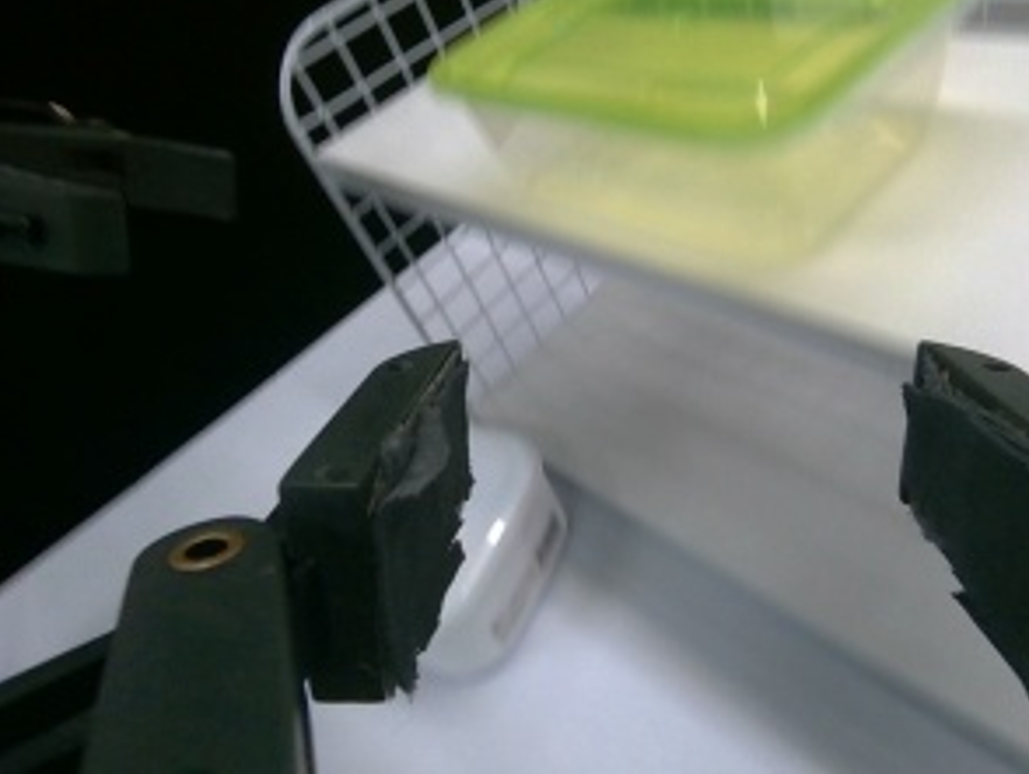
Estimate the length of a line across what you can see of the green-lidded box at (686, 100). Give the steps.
Real size ≈ 14.5 cm
Endpoints: (471, 106), (936, 95)
Size in the image = √((936 − 471)² + (106 − 95)²) = 465 px
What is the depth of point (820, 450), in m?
0.387
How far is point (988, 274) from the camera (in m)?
0.185
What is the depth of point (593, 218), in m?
0.252
